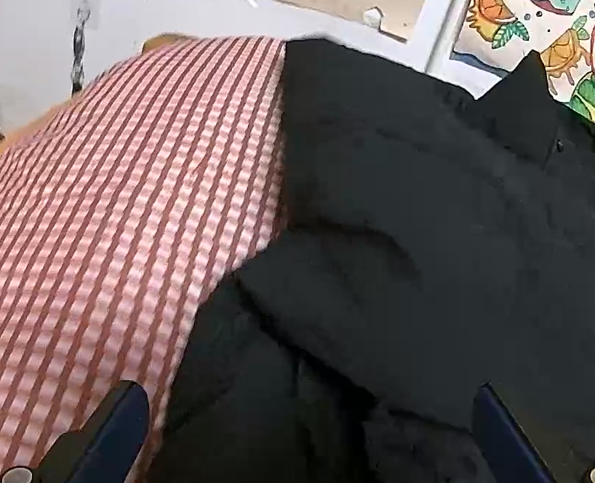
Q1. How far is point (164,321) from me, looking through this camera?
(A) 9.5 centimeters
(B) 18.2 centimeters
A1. (B)

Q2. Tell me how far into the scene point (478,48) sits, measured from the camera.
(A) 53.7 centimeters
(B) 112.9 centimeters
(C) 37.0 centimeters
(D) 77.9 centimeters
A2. (A)

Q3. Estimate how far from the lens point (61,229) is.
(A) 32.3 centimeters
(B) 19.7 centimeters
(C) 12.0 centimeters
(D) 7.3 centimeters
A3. (B)

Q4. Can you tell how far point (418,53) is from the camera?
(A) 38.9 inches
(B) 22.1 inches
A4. (B)

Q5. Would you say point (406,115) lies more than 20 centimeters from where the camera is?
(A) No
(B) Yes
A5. (B)

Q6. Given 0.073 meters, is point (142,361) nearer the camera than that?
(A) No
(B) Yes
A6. (A)

